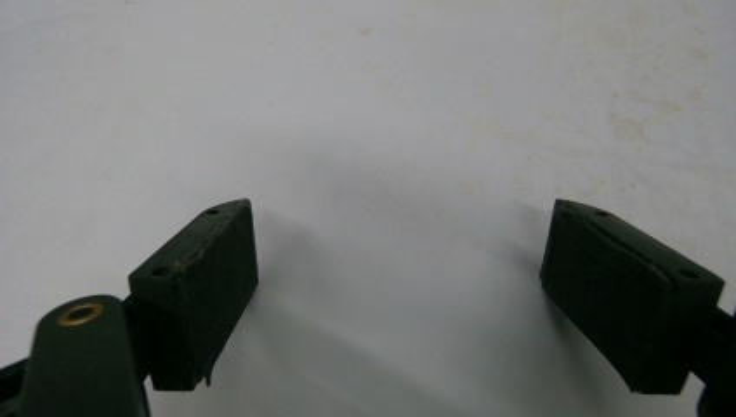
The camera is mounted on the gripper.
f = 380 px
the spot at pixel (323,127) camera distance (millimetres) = 160
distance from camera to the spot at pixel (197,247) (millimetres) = 74
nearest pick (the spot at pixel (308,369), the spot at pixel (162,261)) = spot at pixel (162,261)
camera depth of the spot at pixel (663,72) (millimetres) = 162
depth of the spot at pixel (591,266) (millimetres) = 82
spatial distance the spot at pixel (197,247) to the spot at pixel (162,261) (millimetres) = 7
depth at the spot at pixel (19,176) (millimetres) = 160
